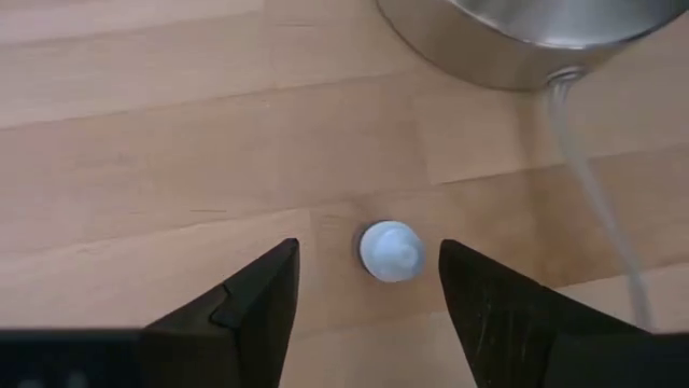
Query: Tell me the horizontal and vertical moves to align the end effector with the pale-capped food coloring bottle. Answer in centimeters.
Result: Jog 0.4cm to the right and 0.5cm up.
